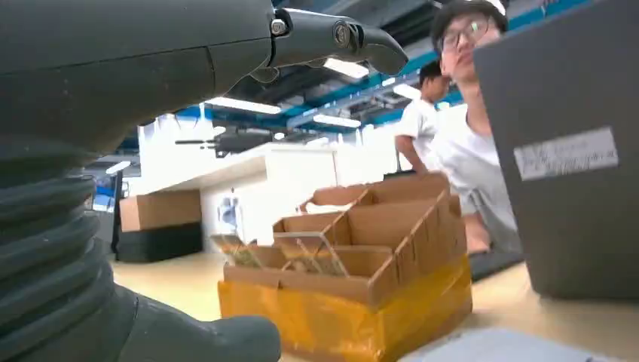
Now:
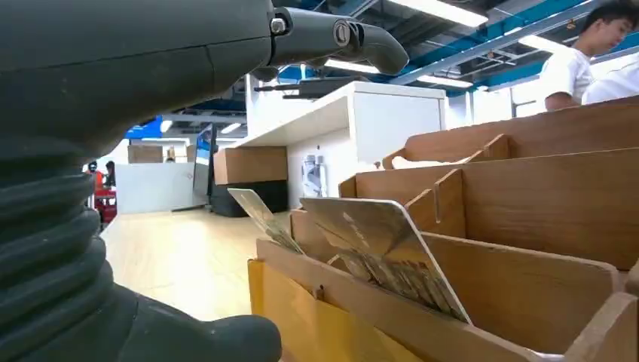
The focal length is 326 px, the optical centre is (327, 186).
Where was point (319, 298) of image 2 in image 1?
[279, 289]
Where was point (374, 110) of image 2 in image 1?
[285, 164]
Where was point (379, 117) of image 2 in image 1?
[290, 168]
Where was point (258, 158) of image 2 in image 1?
[171, 203]
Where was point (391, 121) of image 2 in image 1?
[299, 171]
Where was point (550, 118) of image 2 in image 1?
[389, 182]
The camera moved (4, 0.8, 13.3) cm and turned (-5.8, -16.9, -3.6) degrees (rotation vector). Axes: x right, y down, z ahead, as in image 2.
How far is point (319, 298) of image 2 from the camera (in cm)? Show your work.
In image 1: (279, 289)
Lens distortion: small
Without the rotation = (279, 289) rotated by (5.8, 16.9, 3.6) degrees = (371, 253)
Disparity in x = 371 - 319 = 52 px
Pixels from centre = 371 - 327 = 44 px
Depth = (focal length · move right - pixels from centre · move ahead) / disparity = (326 · 4 - 44 · 13.3) / 52 = (1304 - 585.2) / 52 = 718.8 / 52 = 13.8 cm
